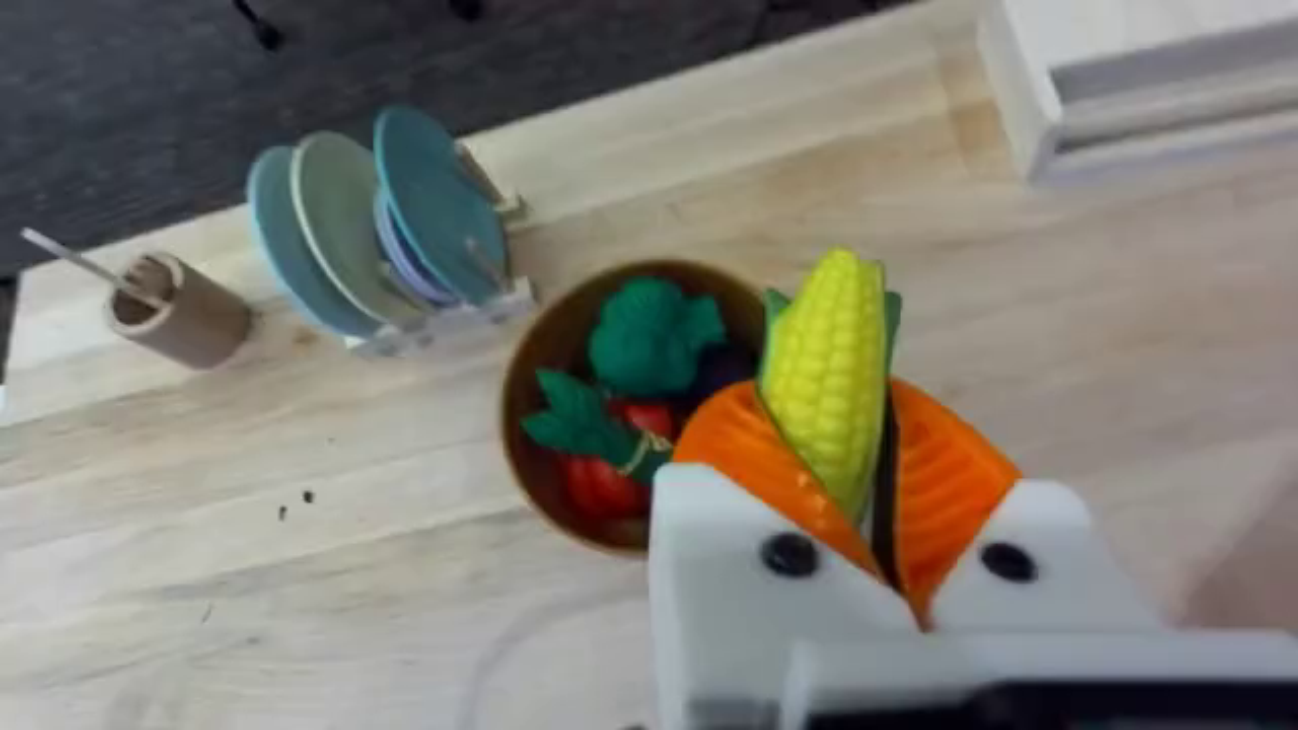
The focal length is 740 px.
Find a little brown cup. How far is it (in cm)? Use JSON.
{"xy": [181, 311], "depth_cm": 46.3}
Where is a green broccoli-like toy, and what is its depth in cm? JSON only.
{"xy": [654, 337], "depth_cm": 32.6}
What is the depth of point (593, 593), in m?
0.397
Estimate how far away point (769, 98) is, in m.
0.486
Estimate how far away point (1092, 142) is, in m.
0.416
